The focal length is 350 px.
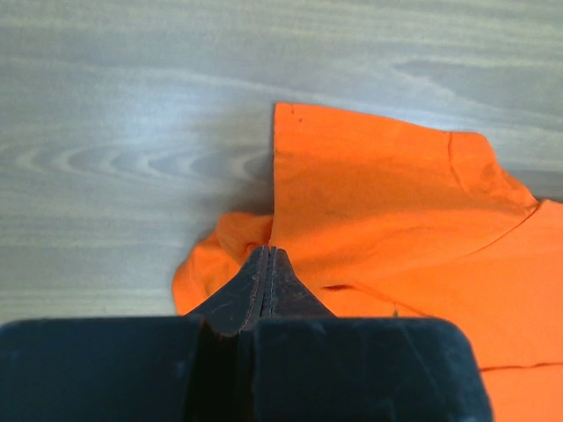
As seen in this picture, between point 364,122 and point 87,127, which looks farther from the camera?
point 364,122

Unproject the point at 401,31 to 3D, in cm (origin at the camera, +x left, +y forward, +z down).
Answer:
(-8.1, 23.6, -12.8)

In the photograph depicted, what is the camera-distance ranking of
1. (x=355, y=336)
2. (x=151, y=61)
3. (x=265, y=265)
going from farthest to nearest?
(x=151, y=61) → (x=265, y=265) → (x=355, y=336)

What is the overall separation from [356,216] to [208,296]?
11.9cm

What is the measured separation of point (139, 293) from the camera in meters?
0.247

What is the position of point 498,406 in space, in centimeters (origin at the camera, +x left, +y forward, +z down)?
(-20.1, 31.9, 17.8)

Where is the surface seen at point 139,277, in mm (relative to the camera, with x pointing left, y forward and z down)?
(103, 245, 44)

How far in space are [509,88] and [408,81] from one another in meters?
0.083

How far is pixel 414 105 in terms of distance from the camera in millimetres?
249

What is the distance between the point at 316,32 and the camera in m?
0.227

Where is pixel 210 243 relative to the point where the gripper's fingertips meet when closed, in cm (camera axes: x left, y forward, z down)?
(4.5, 9.0, 0.3)

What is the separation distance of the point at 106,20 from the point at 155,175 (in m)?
0.097

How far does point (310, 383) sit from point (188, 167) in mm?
219

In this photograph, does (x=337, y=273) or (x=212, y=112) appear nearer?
(x=212, y=112)

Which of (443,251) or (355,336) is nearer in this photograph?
(355,336)

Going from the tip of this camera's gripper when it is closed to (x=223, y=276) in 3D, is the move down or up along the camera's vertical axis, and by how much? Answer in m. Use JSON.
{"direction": "down", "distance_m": 0.026}

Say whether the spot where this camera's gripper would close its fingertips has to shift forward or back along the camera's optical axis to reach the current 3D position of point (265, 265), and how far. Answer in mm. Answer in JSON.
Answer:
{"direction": "back", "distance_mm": 33}

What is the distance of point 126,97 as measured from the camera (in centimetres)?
21.7

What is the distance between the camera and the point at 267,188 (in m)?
0.245

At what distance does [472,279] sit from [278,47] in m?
0.239

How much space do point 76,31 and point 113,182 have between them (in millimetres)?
93

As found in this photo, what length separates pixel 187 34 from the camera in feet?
0.706

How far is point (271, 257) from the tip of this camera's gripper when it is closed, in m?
0.023

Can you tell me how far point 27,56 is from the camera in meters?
0.204

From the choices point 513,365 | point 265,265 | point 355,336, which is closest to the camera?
point 355,336

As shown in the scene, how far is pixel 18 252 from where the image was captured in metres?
0.228

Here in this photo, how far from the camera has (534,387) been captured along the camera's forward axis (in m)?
0.322
